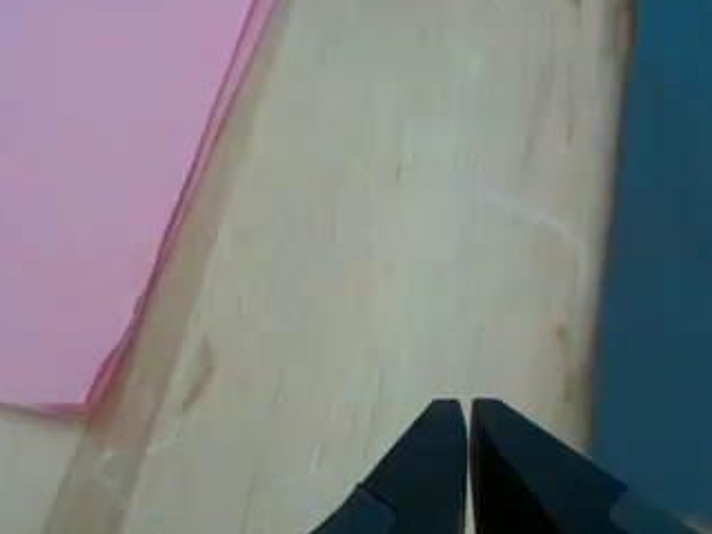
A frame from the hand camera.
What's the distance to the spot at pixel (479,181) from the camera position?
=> around 6.8 in
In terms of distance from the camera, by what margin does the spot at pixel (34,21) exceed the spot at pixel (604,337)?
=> around 1.2 in
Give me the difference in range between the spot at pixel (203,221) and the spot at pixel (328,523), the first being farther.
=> around 4.0 in
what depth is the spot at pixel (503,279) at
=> around 6.4 in
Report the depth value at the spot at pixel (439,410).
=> around 3.9 in
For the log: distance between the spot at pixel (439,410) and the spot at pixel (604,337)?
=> around 2.9 in
